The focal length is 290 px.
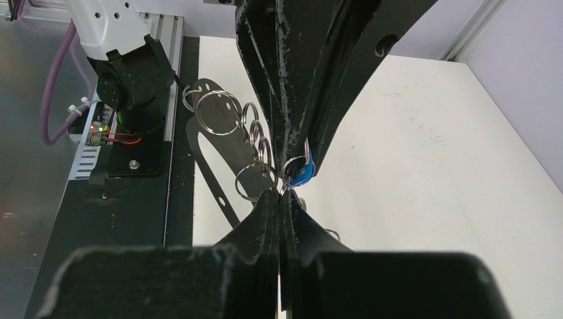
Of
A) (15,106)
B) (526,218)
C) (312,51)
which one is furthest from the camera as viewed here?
(526,218)

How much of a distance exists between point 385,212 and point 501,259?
0.197 m

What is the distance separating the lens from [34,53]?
0.493 meters

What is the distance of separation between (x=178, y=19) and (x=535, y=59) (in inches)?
30.64

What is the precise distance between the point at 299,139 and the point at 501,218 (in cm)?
53.7

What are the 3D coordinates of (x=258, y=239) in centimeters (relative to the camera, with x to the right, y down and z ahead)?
(-0.7, 2.3, 8.3)

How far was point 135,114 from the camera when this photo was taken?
41.0cm

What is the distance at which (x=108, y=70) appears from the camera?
0.340 meters

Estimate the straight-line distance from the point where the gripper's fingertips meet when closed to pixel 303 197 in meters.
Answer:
0.295

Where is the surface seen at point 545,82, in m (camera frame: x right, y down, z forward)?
(0.548, -0.166, 0.591)

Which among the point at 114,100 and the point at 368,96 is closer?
the point at 114,100

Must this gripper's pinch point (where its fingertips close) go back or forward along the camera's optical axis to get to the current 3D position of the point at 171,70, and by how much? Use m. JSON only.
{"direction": "forward", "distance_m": 0.233}

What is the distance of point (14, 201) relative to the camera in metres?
0.357

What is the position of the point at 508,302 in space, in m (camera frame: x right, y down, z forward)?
(0.328, 0.202, 0.410)

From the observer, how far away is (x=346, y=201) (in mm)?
453

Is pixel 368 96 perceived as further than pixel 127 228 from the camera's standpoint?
Yes

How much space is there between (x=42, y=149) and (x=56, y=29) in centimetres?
28.1

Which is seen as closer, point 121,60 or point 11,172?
point 121,60

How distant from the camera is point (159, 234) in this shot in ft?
1.206

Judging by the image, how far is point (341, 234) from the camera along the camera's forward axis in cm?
41.8

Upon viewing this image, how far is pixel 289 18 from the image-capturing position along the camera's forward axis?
0.088 metres

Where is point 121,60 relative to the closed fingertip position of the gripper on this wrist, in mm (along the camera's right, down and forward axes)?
(-188, -137, 184)

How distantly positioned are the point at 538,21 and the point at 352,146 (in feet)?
1.644

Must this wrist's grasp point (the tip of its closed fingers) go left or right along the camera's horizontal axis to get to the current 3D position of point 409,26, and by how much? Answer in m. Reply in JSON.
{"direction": "right", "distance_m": 0.045}

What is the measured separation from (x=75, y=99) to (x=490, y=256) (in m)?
0.712

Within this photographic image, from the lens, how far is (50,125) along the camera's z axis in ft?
1.398

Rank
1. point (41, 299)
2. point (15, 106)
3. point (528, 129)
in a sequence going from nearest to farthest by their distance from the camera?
1. point (41, 299)
2. point (15, 106)
3. point (528, 129)
